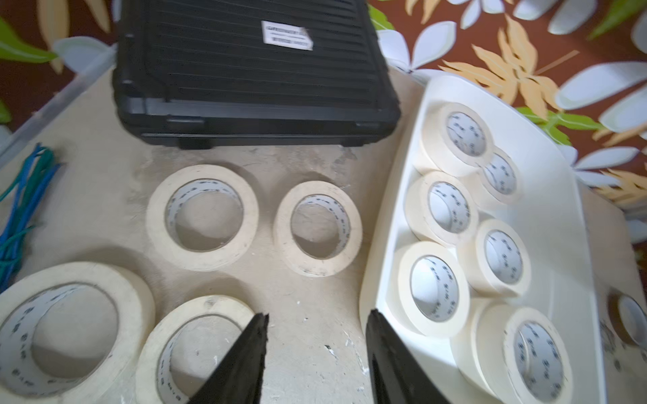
(1) lateral delta fingertips to the tape roll located at (196,180)
(in cm)
Solution: 14.4 centimetres to the left
(2) What forward advance puts the fingertips level with the tape roll located at (196,180), in cm?
Solution: 18.2 centimetres
